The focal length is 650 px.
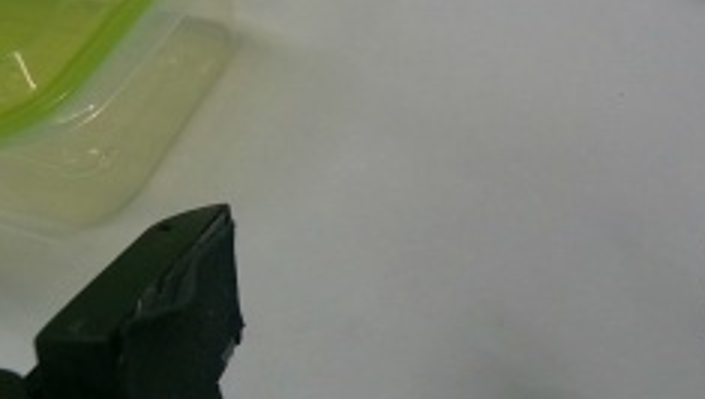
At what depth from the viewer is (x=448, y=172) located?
0.575 feet

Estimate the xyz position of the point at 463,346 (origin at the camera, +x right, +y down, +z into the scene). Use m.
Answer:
(0.025, 0.034, 0.147)

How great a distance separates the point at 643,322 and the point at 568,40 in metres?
0.095

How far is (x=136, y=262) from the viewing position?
3.20 inches

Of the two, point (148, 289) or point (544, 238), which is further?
point (544, 238)

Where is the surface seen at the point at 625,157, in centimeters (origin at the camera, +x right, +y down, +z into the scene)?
(7.4, -1.1, 17.0)

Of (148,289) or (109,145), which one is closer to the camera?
(148,289)

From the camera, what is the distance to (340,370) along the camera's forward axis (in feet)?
0.486

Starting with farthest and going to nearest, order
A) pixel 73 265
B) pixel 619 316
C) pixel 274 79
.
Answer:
pixel 274 79, pixel 73 265, pixel 619 316

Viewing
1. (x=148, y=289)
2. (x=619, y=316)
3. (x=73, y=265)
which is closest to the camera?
(x=148, y=289)

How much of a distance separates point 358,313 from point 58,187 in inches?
3.77

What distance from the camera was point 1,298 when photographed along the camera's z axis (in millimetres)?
173

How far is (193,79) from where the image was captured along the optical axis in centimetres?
20.9

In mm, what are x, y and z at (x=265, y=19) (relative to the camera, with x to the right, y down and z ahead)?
(-28, -60, 222)

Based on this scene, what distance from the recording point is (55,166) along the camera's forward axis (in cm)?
19.6

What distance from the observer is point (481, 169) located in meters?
0.175

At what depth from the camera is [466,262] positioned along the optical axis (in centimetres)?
15.9

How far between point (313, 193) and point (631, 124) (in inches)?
3.55

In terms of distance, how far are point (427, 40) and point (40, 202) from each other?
0.122m

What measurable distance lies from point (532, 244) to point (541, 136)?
35 mm

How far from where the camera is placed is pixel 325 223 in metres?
0.171

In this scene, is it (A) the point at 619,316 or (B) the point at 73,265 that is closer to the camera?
(A) the point at 619,316

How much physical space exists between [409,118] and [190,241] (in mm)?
113
